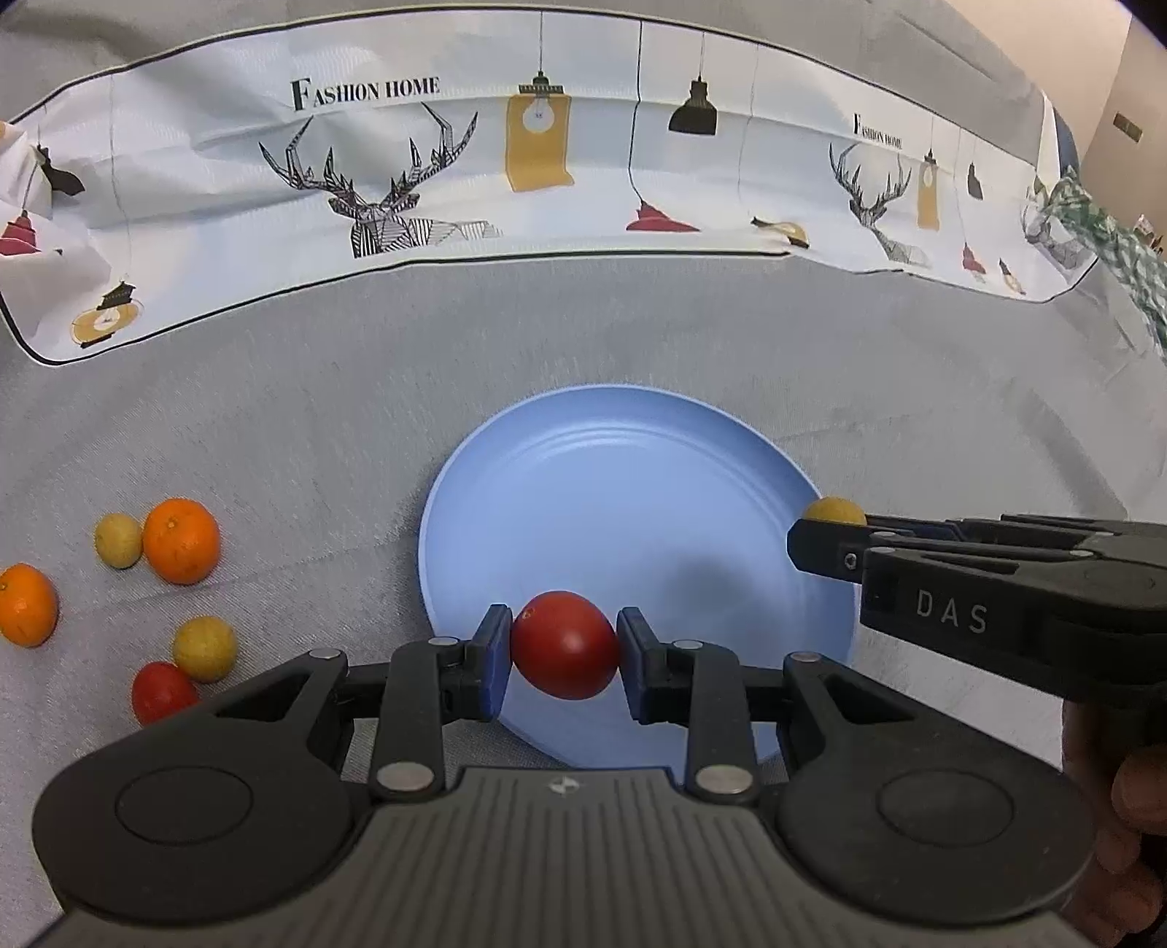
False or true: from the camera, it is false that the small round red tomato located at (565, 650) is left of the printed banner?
true
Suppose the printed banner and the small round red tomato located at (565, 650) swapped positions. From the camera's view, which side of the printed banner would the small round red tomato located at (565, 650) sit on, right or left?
left
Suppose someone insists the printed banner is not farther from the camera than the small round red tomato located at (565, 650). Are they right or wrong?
wrong
